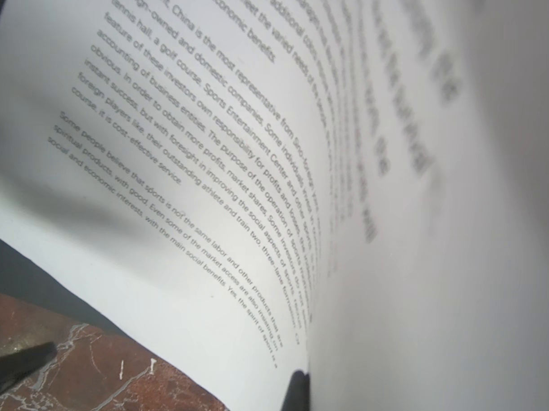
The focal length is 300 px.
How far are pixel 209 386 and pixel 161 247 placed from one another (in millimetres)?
86

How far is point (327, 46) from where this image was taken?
4.40 inches

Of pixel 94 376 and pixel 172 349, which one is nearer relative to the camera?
pixel 172 349

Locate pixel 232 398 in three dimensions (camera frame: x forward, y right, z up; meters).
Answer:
(0.180, -0.024, -0.106)

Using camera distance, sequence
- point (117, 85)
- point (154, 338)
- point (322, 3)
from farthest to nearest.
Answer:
point (154, 338), point (117, 85), point (322, 3)

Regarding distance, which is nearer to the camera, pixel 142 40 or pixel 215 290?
pixel 142 40

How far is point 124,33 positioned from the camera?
0.122m

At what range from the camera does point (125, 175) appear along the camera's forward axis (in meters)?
0.143

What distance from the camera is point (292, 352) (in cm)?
15.9

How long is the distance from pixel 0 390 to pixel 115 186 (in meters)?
0.077

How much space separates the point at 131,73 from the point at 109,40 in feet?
0.042

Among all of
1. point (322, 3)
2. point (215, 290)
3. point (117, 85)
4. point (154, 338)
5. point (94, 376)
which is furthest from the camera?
point (94, 376)

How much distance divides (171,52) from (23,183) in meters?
0.097

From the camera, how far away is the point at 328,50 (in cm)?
11.2

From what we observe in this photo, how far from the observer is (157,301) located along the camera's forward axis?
16.5cm

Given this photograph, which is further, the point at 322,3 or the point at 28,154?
the point at 28,154

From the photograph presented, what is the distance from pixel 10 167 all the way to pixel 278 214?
125 millimetres

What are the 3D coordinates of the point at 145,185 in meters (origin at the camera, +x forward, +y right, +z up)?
(0.143, -0.056, 0.008)

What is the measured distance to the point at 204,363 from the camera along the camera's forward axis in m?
0.174

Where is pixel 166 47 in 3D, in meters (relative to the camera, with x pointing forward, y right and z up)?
(0.120, -0.040, 0.055)

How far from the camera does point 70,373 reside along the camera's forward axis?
203 millimetres

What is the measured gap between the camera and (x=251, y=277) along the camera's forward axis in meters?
0.148

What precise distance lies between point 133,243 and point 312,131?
0.100 metres
